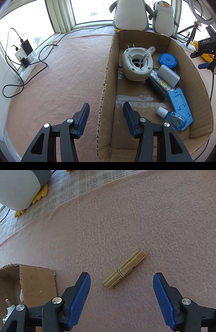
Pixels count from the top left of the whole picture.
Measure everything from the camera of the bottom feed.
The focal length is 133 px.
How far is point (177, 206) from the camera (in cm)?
14.9
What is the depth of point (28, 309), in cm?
6.2
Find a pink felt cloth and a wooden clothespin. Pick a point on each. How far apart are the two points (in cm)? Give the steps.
Pink felt cloth: pixel (185, 220), depth: about 14.2 cm
Wooden clothespin: pixel (124, 268), depth: about 14.1 cm
Difference in the image plane: about 8.9 cm
Depth difference = 14.2 - 14.1 = 0.1 cm
Total distance = sqrt(difference in the image plane^2 + depth difference^2) = sqrt(8.9^2 + 0.1^2) = 8.9 cm
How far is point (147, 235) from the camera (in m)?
0.15
